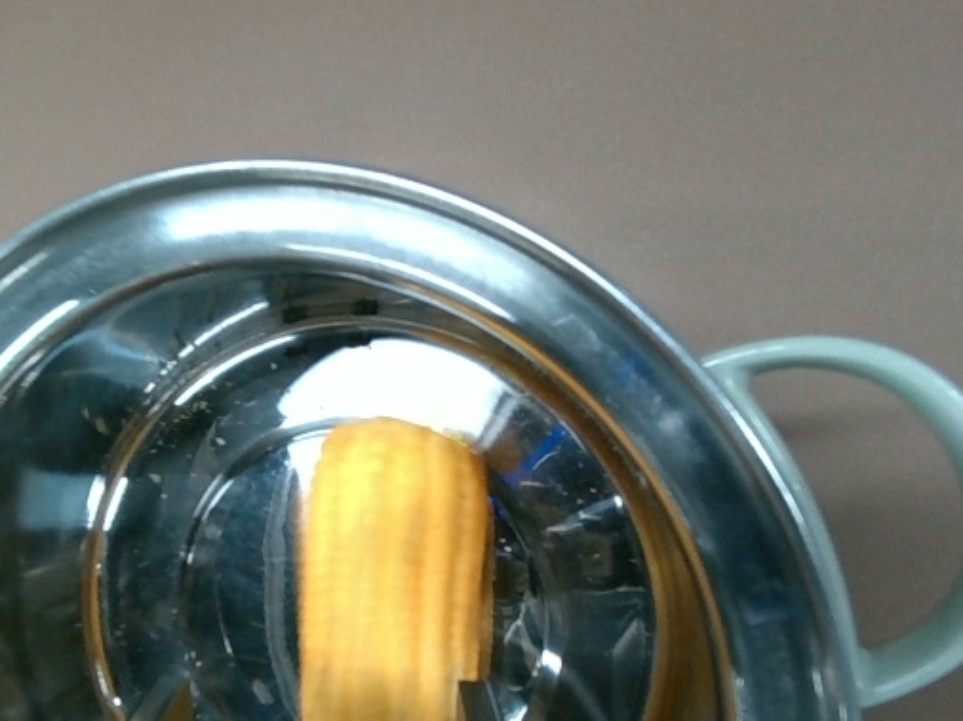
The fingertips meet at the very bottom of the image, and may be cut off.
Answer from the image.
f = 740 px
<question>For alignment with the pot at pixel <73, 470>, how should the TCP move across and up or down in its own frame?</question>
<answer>left by 81 mm; up by 46 mm</answer>
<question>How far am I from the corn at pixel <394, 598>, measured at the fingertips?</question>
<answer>39 mm</answer>
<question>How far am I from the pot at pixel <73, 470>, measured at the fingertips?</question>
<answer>115 mm</answer>
